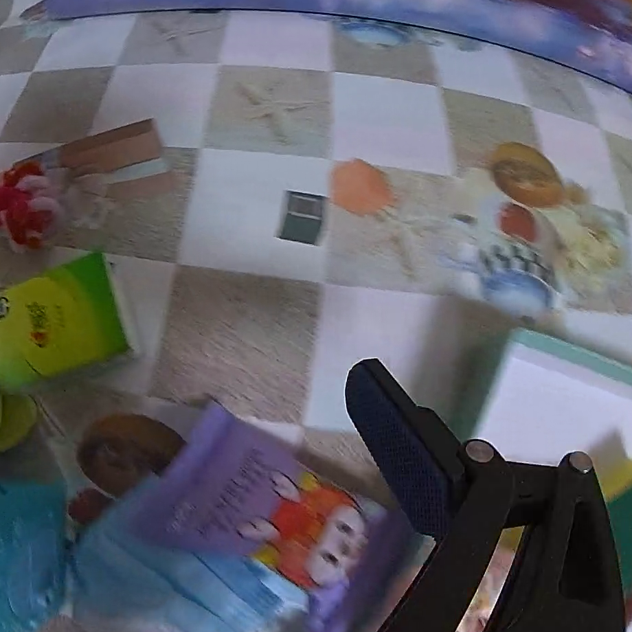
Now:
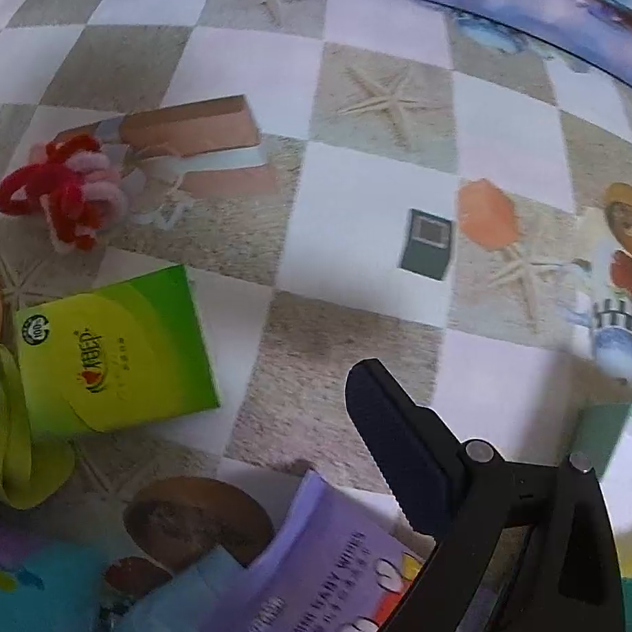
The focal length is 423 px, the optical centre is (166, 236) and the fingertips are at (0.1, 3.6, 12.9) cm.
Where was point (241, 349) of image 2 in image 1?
[153, 311]
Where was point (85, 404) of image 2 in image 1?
[36, 357]
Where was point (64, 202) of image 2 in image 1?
[15, 214]
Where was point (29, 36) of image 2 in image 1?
out of view
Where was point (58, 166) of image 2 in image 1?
[11, 188]
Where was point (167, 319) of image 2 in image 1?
[91, 291]
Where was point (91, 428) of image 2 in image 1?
[41, 374]
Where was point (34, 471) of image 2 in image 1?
[4, 419]
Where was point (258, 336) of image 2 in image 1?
[166, 300]
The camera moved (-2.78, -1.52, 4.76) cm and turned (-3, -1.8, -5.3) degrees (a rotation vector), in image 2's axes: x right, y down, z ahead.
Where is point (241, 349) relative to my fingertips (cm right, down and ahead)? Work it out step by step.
Match in image 1: (153, 311)
Lens distortion: small
With the camera's turn undone = (153, 311) rotated by (3, 1.8, 5.3) degrees = (161, 287)
Disparity in x = 161 - 241 = -80 px
Pixels from centre = 161 - 166 = -5 px
Depth = (focal length * move right - pixels from centre * move ahead) / disparity = (423 * (-2.78) - (-5) * 4.76) / (-80) = (-1175.94 - (-23.8)) / (-80) = -1152.14 / (-80) = 14.4 cm
Right of the camera = (x - centre x) * depth / focal length = (241 - 166) * 14.4 / 423 = 2.6 cm
Down from the camera = (y - centre y) * depth / focal length = (349 - 236) * 14.4 / 423 = 3.8 cm
Offset = (right, down, depth) - fingertips = (2.6, 3.8, 14.4) - (0.1, 3.6, 12.9) = (2.5, 0.2, 1.5) cm
If I closed now, would that point be between the fingertips? maybe
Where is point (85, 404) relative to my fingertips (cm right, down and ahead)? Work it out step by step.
Match in image 1: (36, 357)
Lens distortion: noticeable, but triangulation still works here
With the camera's turn undone = (36, 357) rotated by (3, 1.8, 5.3) degrees = (43, 321)
Disparity in y = 321 - 404 = -83 px
Pixels from centre = 321 - 236 = 85 px
Depth = (focal length * move down - pixels from centre * move ahead) / disparity = (423 * (-1.52) - 85 * 4.76) / (-83) = (-642.96 - 404.6) / (-83) = -1047.56 / (-83) = 12.6 cm
Right of the camera: about -2.6 cm
Down from the camera: about 5.4 cm
Offset = (right, down, depth) - fingertips = (-2.6, 5.4, 12.6) - (0.1, 3.6, 12.9) = (-2.7, 1.8, -0.3) cm
If I closed now, would that point be between the fingertips? maybe
